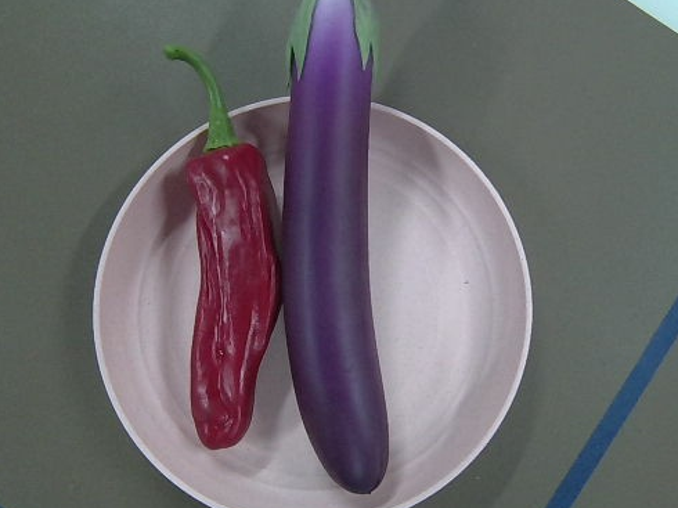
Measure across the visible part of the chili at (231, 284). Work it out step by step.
Physical span ≈ 16.0 cm
Edges: (217, 85), (243, 436)
Span in the image = √((243 - 217)² + (436 - 85)²) = 352 px
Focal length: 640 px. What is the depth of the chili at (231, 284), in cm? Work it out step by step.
Depth = focal length × physical span / span in the image = 640 × 16.0 / 352 = 29.1 cm
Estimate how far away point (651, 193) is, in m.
0.328
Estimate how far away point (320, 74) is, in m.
0.270
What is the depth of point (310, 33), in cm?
27.3
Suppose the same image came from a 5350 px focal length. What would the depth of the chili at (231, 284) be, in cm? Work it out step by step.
Depth = focal length × physical span / span in the image = 5350 × 16.0 / 352 = 243.2 cm
